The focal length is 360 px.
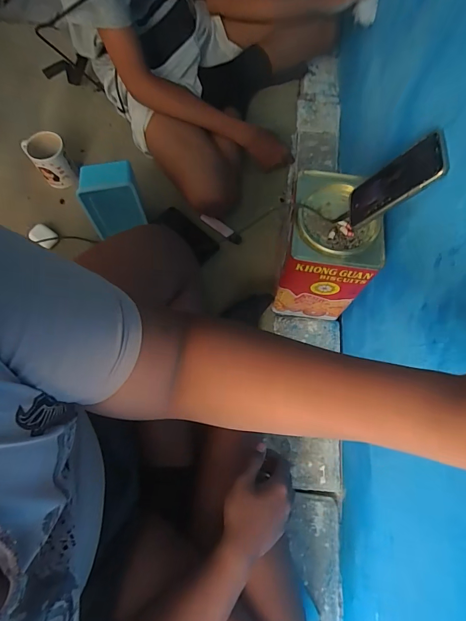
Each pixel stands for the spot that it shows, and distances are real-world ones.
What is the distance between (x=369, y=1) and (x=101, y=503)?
1063mm

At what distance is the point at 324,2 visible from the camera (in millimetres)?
821

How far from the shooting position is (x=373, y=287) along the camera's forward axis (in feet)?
2.025

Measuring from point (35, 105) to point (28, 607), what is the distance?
1289 mm

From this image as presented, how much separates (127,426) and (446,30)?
0.684 metres

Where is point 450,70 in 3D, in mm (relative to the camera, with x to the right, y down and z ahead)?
(276, -305, 455)

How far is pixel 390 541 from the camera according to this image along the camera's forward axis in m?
0.448

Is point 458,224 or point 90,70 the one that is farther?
point 90,70

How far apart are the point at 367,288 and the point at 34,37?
118.2 centimetres

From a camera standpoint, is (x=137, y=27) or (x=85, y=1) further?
(x=137, y=27)

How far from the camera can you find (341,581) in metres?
0.587

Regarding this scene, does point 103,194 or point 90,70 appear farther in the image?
point 90,70

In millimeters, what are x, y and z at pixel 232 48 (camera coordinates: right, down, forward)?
(-1, -665, 907)

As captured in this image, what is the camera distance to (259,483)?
467 millimetres

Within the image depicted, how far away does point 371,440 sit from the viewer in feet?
0.867

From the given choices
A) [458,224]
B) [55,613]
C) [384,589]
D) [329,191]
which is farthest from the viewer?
[329,191]

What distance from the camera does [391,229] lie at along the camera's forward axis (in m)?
0.554

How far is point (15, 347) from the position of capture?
0.721 ft

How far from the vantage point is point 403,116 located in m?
0.602

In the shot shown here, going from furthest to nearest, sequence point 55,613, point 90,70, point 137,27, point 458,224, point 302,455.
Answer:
point 90,70 → point 137,27 → point 302,455 → point 458,224 → point 55,613

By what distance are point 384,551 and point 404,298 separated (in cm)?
33.1

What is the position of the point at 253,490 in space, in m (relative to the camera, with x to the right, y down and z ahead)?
(0.026, 0.231, 0.460)
